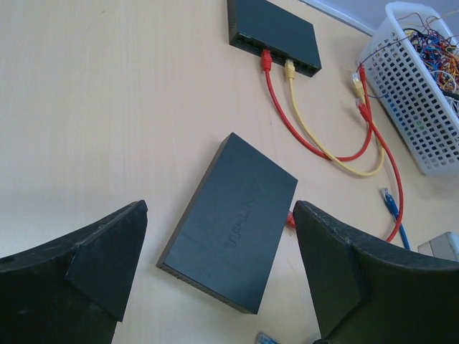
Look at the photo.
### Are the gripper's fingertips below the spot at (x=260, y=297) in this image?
No

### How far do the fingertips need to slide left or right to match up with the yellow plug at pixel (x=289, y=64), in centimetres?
Right: 9.4 cm

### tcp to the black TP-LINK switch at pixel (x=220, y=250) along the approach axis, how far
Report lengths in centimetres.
Roughly 2.6 cm

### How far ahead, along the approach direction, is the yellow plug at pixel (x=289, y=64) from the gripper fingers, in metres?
Roughly 0.315 m

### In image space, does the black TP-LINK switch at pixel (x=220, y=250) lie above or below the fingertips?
Below

